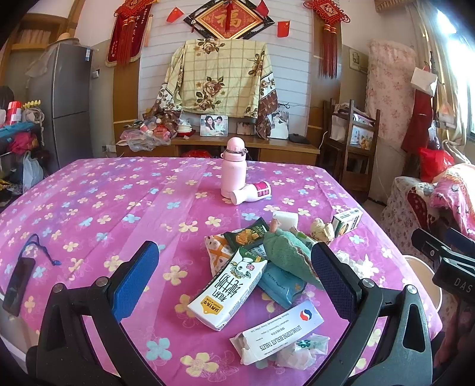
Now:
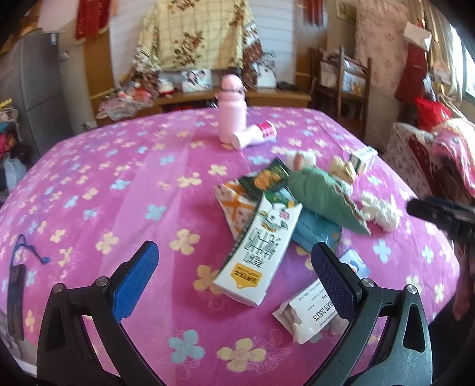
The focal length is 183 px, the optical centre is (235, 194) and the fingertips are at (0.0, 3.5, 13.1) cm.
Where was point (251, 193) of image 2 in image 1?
[232, 246]
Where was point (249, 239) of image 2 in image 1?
[219, 280]
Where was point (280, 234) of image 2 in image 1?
[244, 281]
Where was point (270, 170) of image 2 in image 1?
[250, 229]
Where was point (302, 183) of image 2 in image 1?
[271, 243]
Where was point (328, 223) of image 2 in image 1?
[293, 277]
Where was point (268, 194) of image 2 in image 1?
[241, 250]
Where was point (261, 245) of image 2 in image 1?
[227, 286]
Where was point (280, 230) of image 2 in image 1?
[244, 277]
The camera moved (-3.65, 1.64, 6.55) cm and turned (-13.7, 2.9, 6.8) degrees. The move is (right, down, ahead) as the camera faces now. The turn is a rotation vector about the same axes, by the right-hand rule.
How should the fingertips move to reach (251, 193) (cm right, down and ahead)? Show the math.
In image 1: (232, 246)
Lens distortion: small
With the camera's turn undone = (232, 246) rotated by (13.7, -2.9, -6.8) degrees = (226, 202)
Parallax in x = 226 − 251 = -25 px
Pixels from centre = 226 − 235 = -9 px
Depth = (focal length × move right − pixels from centre × move ahead) ÷ parallax = (183 × (-3.65) − (-9) × 6.55) ÷ (-25) = (-667.95 − (-58.95)) ÷ (-25) = -609 ÷ (-25) = 24.4 cm
Right of the camera = (x − centre x) × depth ÷ focal length = (251 − 235) × 24.4 ÷ 183 = 2.1 cm
Down from the camera = (y − centre y) × depth ÷ focal length = (193 − 194) × 24.4 ÷ 183 = -0.1 cm
Offset = (right, down, depth) − fingertips = (2.1, -0.1, 24.4) − (0.0, 3.5, 13.1) = (2.1, -3.6, 11.3) cm
Between the fingers? no
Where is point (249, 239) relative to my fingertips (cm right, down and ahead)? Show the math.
In image 1: (219, 280)
Lens distortion: small
With the camera's turn undone = (219, 280) rotated by (13.7, -2.9, -6.8) degrees = (218, 233)
Parallax in x = 218 − 249 = -31 px
Pixels from centre = 218 − 235 = -17 px
Depth = (focal length × move right − pixels from centre × move ahead) ÷ parallax = (183 × (-3.65) − (-17) × 6.55) ÷ (-31) = (-667.95 − (-111.35)) ÷ (-31) = -556.6 ÷ (-31) = 18.0 cm
Right of the camera = (x − centre x) × depth ÷ focal length = (249 − 235) × 18.0 ÷ 183 = 1.4 cm
Down from the camera = (y − centre y) × depth ÷ focal length = (239 − 194) × 18.0 ÷ 183 = 4.4 cm
Offset = (right, down, depth) − fingertips = (1.4, 4.4, 18.0) − (0.0, 3.5, 13.1) = (1.4, 0.9, 4.9) cm
Between the fingers? no
